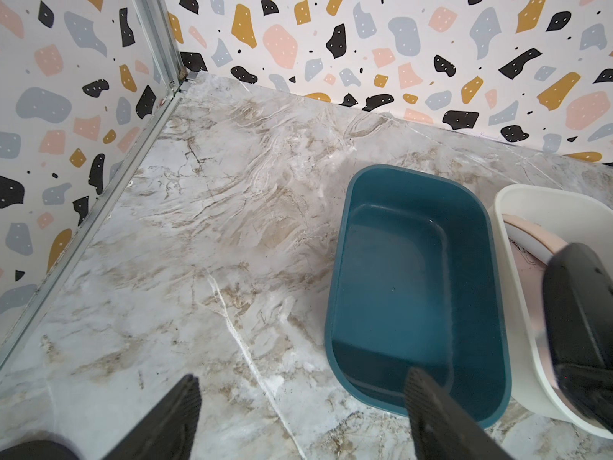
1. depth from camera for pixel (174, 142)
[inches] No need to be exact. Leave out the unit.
15
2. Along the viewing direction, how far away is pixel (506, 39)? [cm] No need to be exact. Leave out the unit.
37
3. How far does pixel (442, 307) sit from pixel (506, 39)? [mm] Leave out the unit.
351
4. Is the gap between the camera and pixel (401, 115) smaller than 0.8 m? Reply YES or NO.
YES
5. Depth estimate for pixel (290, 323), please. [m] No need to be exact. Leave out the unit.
0.28
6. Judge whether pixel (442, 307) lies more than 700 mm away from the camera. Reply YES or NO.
NO
